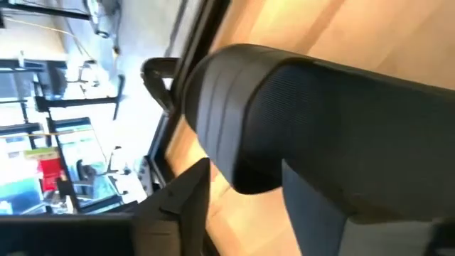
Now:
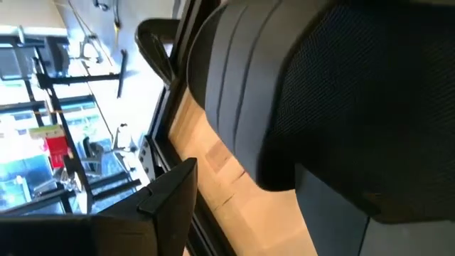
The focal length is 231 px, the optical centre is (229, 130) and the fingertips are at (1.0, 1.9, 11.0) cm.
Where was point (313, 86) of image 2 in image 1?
[271, 119]
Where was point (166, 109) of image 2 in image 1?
[164, 132]
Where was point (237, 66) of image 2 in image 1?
[218, 104]
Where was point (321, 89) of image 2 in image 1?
[276, 121]
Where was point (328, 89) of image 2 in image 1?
[280, 121]
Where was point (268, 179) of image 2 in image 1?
[243, 185]
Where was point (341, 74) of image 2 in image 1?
[288, 111]
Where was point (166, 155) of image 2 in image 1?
[162, 173]
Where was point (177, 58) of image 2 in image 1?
[175, 90]
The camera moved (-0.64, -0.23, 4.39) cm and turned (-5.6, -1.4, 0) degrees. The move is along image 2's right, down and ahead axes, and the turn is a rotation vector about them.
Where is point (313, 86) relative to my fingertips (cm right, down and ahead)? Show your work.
Match in image 1: (271, 119)
Lens distortion: small
Without the rotation = (271, 119) rotated by (5.6, 1.4, 0) degrees = (277, 96)
Shift in x = 277 - 313 = -36 px
Pixels from centre = 277 - 229 = 48 px
Depth = (focal length * move right - pixels from centre * move ahead) / shift = (231 * (-0.64) - 48 * 4.39) / (-36) = (-147.84 - 210.72) / (-36) = -358.56 / (-36) = 10.0 cm
Right of the camera = (x - centre x) * depth / focal length = (313 - 229) * 10.0 / 231 = 3.6 cm
Down from the camera = (y - centre y) * depth / focal length = (86 - 130) * 10.0 / 231 = -1.9 cm
From the fingertips = (right, down, depth) - fingertips = (3.6, -1.9, 10.0) - (1.0, 1.9, 11.0) = (2.6, -3.8, -1.0) cm
Between the fingers? no
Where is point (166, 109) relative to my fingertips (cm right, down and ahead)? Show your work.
Match in image 1: (164, 132)
Lens distortion: small
Without the rotation = (164, 132) rotated by (5.6, 1.4, 0) degrees = (170, 109)
Shift in x = 170 - 166 = 4 px, too small to triangulate
Depth by eye ~ 28.4 cm
Right of the camera = (x - centre x) * depth / focal length = (166 - 229) * 28.4 / 231 = -7.7 cm
Down from the camera = (y - centre y) * depth / focal length = (109 - 130) * 28.4 / 231 = -2.6 cm
From the fingertips = (right, down, depth) - fingertips = (-7.7, -2.6, 28.4) - (1.0, 1.9, 11.0) = (-8.7, -4.5, 17.4) cm
Between the fingers? no
